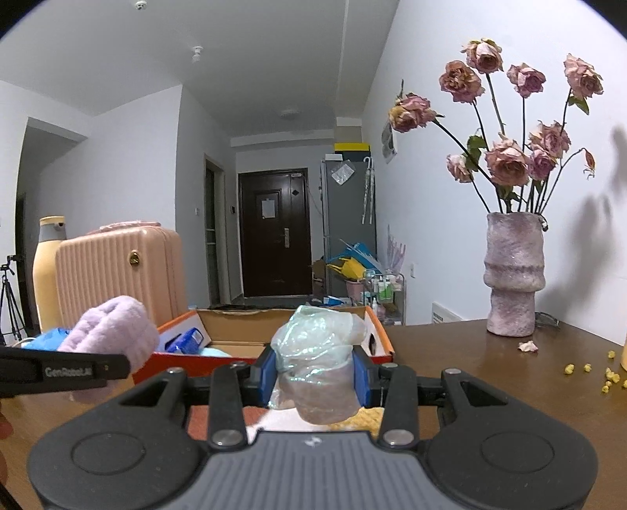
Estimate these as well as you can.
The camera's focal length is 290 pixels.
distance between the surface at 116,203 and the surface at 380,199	9.1 feet
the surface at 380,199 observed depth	8.8 feet
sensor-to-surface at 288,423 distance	0.6 feet
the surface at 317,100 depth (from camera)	10.4 feet
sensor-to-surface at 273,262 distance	15.9 feet
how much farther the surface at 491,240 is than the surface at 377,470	1.5 feet
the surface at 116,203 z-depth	8.2 feet
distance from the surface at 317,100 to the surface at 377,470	12.8 feet
